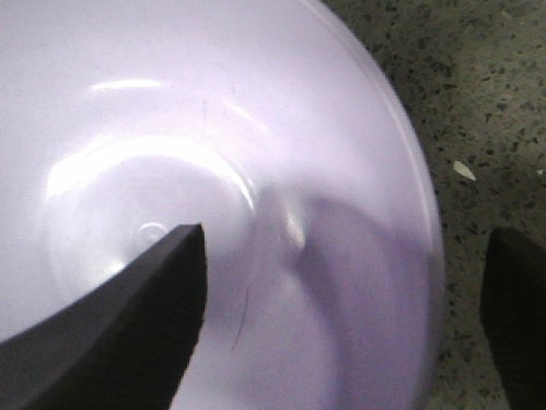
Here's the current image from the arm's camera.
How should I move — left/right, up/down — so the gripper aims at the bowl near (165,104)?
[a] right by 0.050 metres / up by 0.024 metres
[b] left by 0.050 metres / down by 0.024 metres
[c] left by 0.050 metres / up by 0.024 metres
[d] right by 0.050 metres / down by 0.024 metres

c

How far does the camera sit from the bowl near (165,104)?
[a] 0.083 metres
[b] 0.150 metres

b

